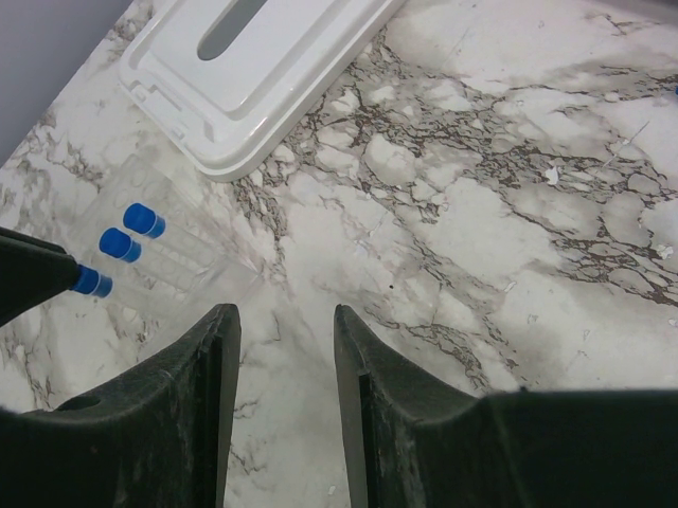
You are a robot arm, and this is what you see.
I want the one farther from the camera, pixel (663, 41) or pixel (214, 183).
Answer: pixel (214, 183)
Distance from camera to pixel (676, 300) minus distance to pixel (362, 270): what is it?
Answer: -0.058 m
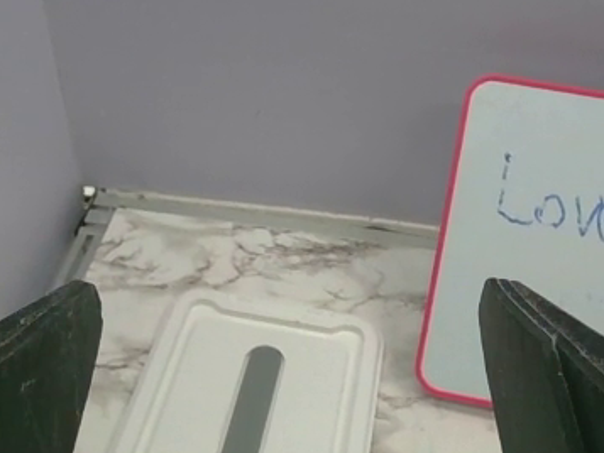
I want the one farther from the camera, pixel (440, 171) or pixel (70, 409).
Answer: pixel (440, 171)
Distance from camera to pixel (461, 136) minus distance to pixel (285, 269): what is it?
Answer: -0.130 m
